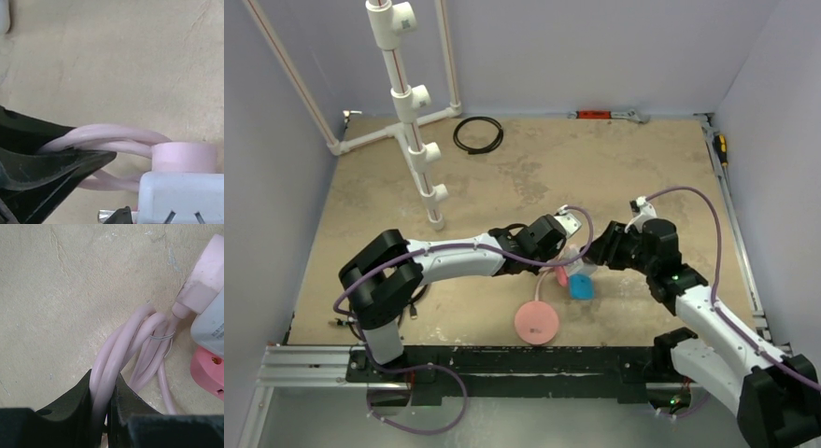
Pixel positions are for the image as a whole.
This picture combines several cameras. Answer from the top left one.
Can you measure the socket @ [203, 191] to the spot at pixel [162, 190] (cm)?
~1.8 centimeters
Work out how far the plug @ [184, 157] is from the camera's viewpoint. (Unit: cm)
~17.5 centimeters
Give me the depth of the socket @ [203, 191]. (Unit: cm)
~15.7 centimeters
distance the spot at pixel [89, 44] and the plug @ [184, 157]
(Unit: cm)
~21.7 centimeters
